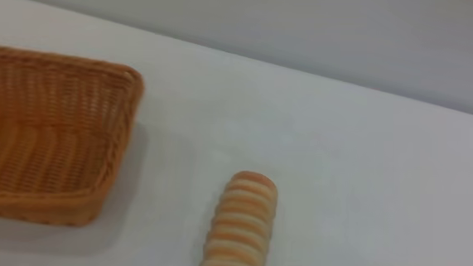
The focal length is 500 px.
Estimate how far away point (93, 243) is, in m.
0.528
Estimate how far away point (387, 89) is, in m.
0.741
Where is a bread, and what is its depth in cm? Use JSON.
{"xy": [241, 230], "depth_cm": 50.6}
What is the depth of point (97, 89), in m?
0.579
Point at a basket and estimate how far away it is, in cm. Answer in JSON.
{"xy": [26, 131], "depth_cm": 60.7}
